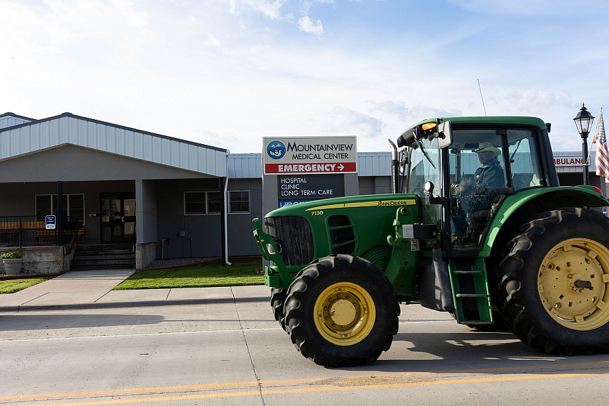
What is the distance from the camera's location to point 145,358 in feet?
20.4

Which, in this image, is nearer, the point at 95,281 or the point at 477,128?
the point at 477,128

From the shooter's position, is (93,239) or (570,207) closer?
(570,207)

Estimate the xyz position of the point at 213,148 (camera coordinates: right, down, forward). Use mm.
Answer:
(-3534, -2115, 19281)

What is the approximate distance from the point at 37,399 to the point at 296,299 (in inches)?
105

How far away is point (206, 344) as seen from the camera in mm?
7094

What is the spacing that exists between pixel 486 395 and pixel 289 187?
39.7 feet

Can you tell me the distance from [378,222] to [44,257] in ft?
50.0

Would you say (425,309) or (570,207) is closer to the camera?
(570,207)

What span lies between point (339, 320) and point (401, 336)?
2.08 metres

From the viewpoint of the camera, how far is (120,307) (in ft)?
36.9

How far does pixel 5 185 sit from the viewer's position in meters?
21.6

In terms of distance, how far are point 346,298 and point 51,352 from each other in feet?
14.0

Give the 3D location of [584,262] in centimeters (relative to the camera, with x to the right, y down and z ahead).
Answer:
(334, 71, 592)

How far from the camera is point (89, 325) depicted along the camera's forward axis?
899 cm

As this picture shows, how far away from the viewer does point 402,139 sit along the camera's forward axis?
7098 millimetres

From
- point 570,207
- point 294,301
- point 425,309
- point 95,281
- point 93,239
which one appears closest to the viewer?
point 294,301

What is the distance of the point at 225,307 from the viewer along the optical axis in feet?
35.5

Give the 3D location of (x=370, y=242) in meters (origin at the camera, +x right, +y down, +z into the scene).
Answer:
(0.84, 0.51, 6.35)

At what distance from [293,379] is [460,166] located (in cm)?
332

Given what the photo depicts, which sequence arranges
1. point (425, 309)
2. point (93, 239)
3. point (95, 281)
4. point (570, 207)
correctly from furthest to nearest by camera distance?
1. point (93, 239)
2. point (95, 281)
3. point (425, 309)
4. point (570, 207)

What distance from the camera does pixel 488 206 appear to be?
20.6 ft

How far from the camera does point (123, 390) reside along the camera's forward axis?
492cm
